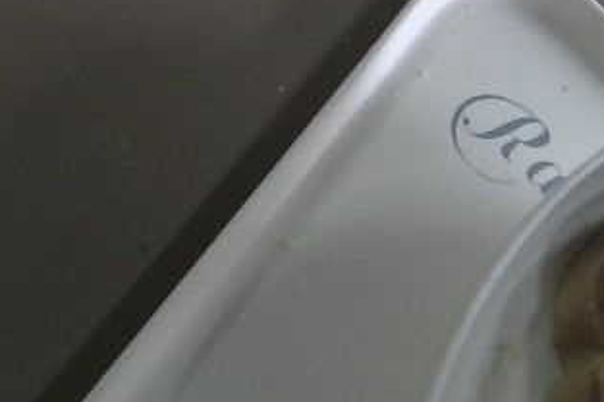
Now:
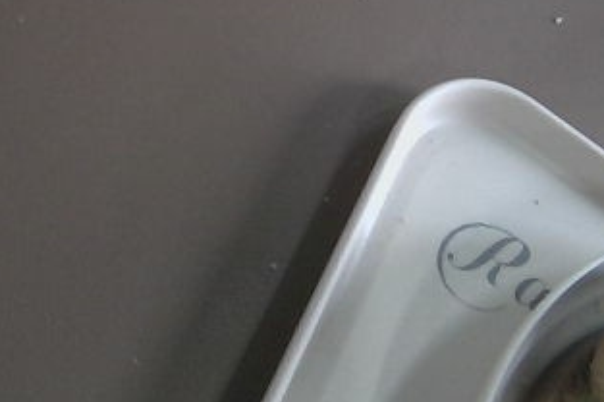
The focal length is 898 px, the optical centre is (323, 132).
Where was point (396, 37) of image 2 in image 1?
out of view
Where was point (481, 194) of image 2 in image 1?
[508, 69]
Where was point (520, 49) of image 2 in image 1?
out of view
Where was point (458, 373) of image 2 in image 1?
[455, 235]
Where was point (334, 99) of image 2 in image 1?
out of view
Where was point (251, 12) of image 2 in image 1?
out of view
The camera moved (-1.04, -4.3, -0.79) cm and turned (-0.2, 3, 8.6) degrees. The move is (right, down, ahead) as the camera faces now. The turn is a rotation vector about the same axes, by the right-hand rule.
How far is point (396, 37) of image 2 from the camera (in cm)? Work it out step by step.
Match in image 1: out of view, so can't triangulate
Depth ≈ 27.2 cm
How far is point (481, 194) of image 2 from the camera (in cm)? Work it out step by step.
Match in image 1: (508, 69)
Lens distortion: small
With the camera's turn undone = (508, 69) rotated by (0.2, -3, -8.6) degrees = (448, 43)
Disparity in y = 43 - 194 = -151 px
Pixels from centre = 43 - 132 = -89 px
Depth = (focal length * move down - pixels from centre * move ahead) / disparity = (898 * (-4.3) - (-89) * (-0.79)) / (-151) = (-3861.4 - 70.31) / (-151) = -3931.71 / (-151) = 26.0 cm
